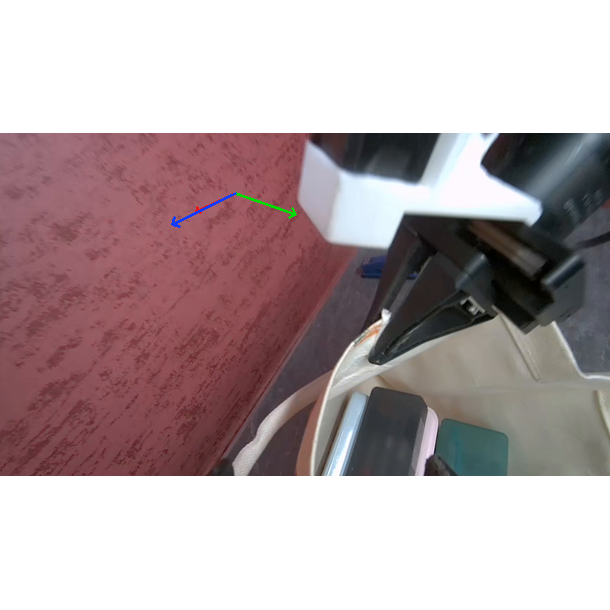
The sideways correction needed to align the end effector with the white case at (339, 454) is 1.1 centimetres to the right.
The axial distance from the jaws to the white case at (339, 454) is 14.8 centimetres.
